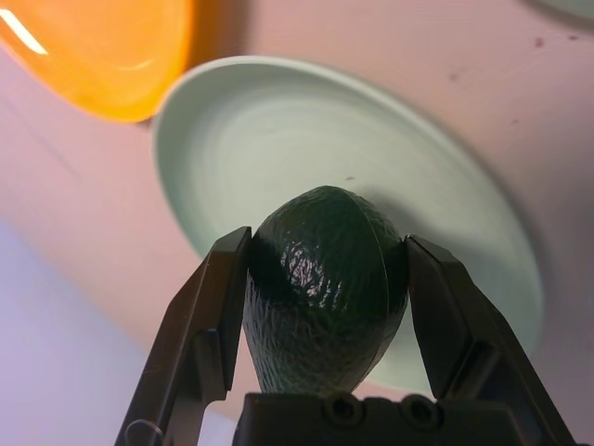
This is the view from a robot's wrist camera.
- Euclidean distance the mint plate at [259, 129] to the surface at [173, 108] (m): 0.04
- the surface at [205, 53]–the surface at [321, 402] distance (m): 0.14
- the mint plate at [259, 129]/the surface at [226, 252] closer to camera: surface at [226, 252]
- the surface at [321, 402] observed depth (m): 0.06
